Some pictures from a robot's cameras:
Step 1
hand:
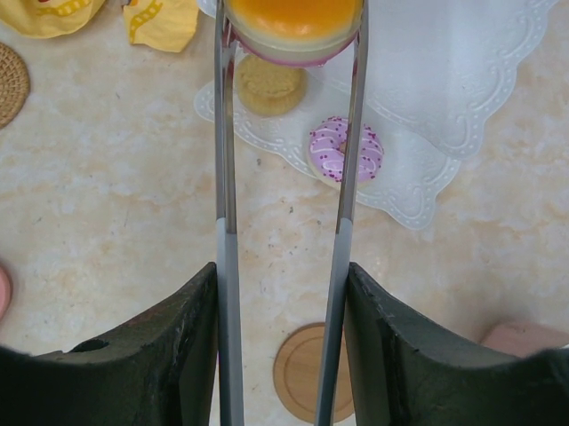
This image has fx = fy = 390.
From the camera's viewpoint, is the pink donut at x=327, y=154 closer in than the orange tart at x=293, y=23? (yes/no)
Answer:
no
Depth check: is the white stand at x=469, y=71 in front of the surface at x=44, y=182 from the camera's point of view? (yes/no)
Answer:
yes
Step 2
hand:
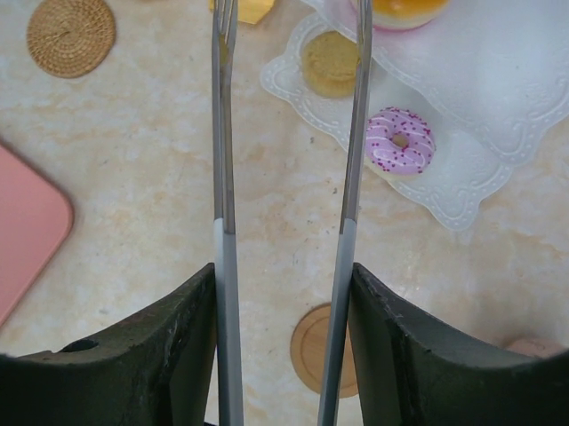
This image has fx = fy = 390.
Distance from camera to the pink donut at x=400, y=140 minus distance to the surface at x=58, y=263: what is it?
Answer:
Estimated -2.7 inches.
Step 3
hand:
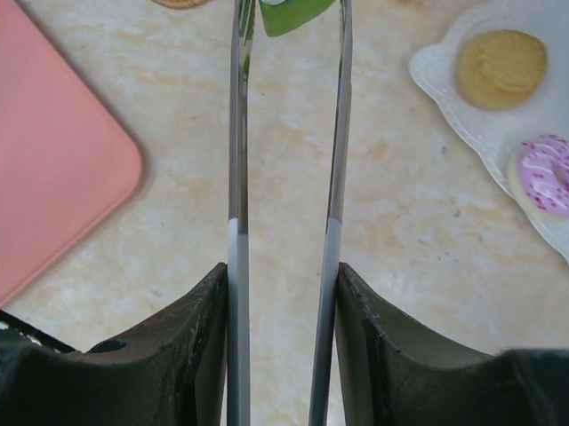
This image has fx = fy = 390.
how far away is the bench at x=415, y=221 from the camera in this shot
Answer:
I'd say 13.0 inches.
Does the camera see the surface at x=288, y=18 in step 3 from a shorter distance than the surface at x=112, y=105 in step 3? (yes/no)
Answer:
yes
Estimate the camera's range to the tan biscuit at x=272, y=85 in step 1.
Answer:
It's 13.5 inches away.
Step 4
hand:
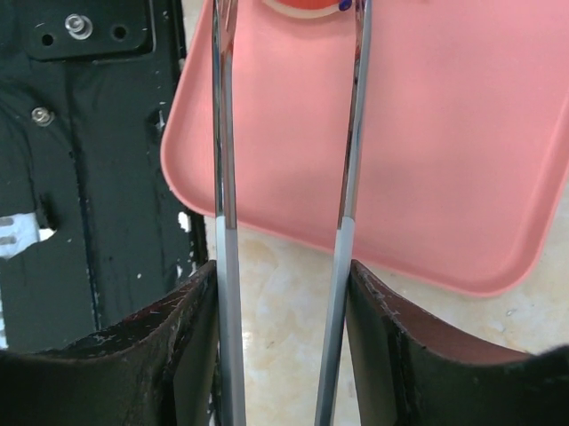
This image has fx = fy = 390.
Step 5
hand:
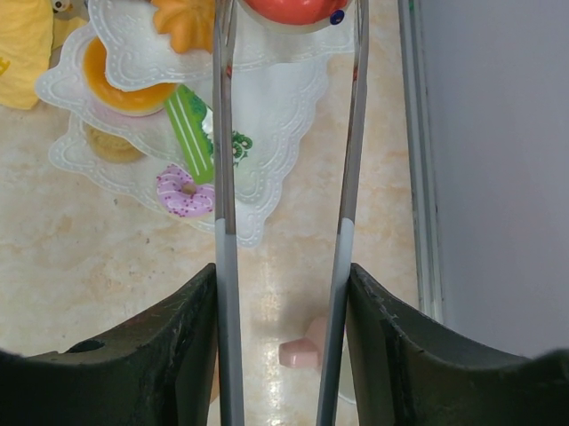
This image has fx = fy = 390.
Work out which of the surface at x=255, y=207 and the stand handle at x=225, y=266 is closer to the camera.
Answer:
The stand handle at x=225, y=266 is closer to the camera.
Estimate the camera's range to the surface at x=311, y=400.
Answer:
I'd estimate 18.2 inches.
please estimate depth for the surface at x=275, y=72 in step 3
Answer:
Approximately 13.4 inches.
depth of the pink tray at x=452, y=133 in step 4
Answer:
Close to 8.6 inches.
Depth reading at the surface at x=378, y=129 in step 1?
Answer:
14.5 inches.
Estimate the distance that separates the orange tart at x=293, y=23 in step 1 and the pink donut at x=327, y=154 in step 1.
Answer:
~7.1 inches
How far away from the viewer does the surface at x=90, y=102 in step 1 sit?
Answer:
I'd say 15.3 inches.
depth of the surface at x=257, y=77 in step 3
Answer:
About 13.5 inches from the camera.
